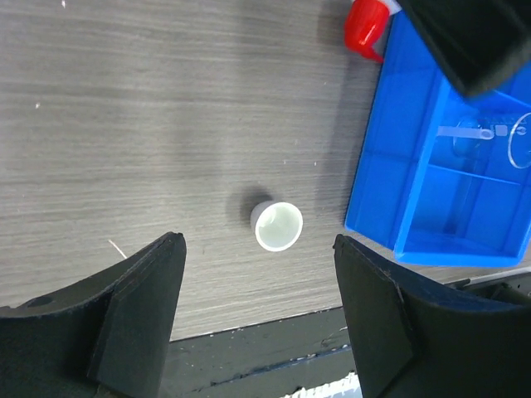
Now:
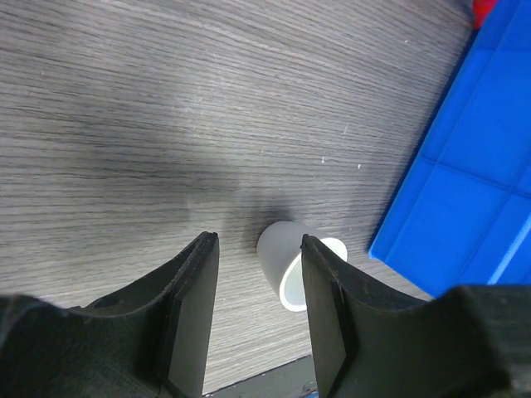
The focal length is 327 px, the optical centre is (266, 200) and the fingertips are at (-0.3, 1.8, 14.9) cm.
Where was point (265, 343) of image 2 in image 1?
[275, 293]
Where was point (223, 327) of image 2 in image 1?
[239, 275]
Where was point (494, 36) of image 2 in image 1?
[390, 66]
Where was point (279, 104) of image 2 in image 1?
[244, 134]
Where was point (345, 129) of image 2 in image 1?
[296, 141]
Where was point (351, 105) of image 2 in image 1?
[295, 127]
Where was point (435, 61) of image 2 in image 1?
[355, 89]
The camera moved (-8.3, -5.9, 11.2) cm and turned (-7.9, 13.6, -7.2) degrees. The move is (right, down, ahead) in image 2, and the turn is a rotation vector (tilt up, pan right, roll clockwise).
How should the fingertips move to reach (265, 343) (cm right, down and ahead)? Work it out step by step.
In image 1: (275, 293)
Lens distortion: small
Without the rotation = (275, 293) rotated by (7.9, -13.6, 7.2) degrees = (188, 243)
Parallax in y = 243 - 343 = -100 px
Pixels from centre = 243 - 200 = 43 px
Depth = (focal length × move down - pixels from centre × move ahead) / parallax = (327 × (-5.9) - 43 × 11.2) / (-100) = (-1929.3 - 481.6) / (-100) = -2410.9 / (-100) = 24.1 cm
Right of the camera = (x - centre x) × depth / focal length = (265 - 266) × 24.1 / 327 = -0.1 cm
Down from the camera = (y - centre y) × depth / focal length = (343 - 200) × 24.1 / 327 = 10.5 cm
From the fingertips = (right, down, depth) - fingertips = (-0.1, 10.5, 24.1) - (-0.3, 1.8, 14.9) = (0.2, 8.7, 9.2) cm
Between the fingers? no
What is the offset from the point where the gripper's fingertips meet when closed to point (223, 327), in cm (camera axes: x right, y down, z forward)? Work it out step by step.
In image 1: (239, 275)
Lens distortion: small
Without the rotation = (239, 275) rotated by (7.9, -13.6, 7.2) degrees = (152, 222)
Parallax in y = 222 - 327 = -105 px
Pixels from centre = 222 - 200 = 22 px
Depth = (focal length × move down - pixels from centre × move ahead) / parallax = (327 × (-5.9) - 22 × 11.2) / (-105) = (-1929.3 - 246.4) / (-105) = -2175.7 / (-105) = 20.7 cm
Right of the camera = (x - centre x) × depth / focal length = (223 - 266) × 20.7 / 327 = -2.7 cm
Down from the camera = (y - centre y) × depth / focal length = (327 - 200) × 20.7 / 327 = 8.0 cm
From the fingertips = (right, down, depth) - fingertips = (-2.7, 8.0, 20.7) - (-0.3, 1.8, 14.9) = (-2.4, 6.2, 5.8) cm
Between the fingers? no
